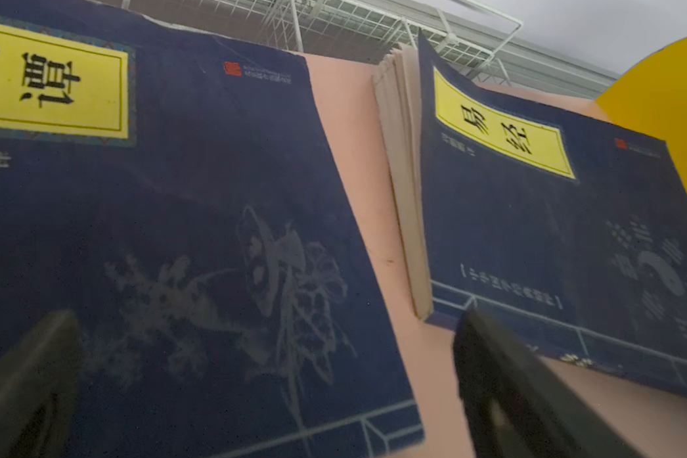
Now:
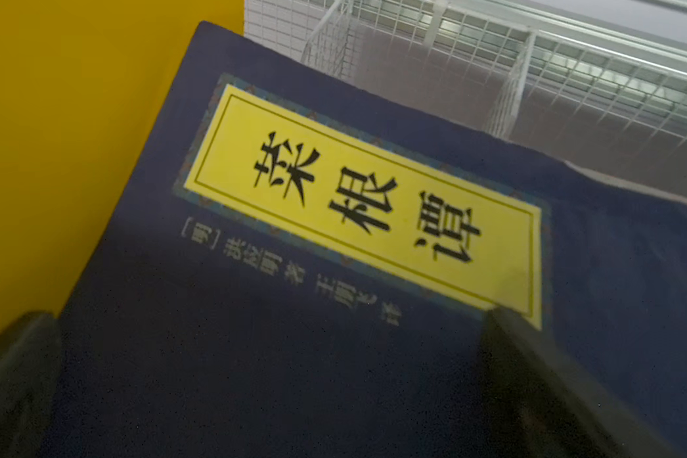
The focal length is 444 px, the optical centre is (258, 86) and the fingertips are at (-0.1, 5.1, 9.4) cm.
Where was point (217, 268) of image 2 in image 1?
out of view
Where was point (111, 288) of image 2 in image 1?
out of view
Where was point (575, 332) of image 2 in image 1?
[151, 133]
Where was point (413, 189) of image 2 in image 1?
[15, 52]
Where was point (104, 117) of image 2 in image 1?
out of view
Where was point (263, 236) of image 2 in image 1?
out of view
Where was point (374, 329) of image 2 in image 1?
out of view
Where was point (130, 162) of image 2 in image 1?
out of view
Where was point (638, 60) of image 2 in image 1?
out of view
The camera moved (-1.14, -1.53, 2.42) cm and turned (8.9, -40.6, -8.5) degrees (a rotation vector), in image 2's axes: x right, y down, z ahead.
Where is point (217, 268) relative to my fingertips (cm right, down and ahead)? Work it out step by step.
In image 1: out of view, so can't triangulate
Depth ≈ 10.6 cm
Right of the camera ≈ -1.0 cm
Down from the camera ≈ 4.1 cm
From the fingertips = (right, down, depth) − fingertips = (-1.0, 4.1, 10.6) − (-0.1, 5.1, 9.4) = (-0.9, -1.0, 1.2) cm
Would the fingertips close on that exact spot? no
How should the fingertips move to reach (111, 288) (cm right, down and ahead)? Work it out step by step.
In image 1: out of view, so can't triangulate
Depth ≈ 10.5 cm
Right of the camera ≈ -3.5 cm
Down from the camera ≈ 4.5 cm
From the fingertips = (right, down, depth) − fingertips = (-3.5, 4.5, 10.5) − (-0.1, 5.1, 9.4) = (-3.4, -0.6, 1.1) cm
Would the fingertips close on that exact spot? maybe
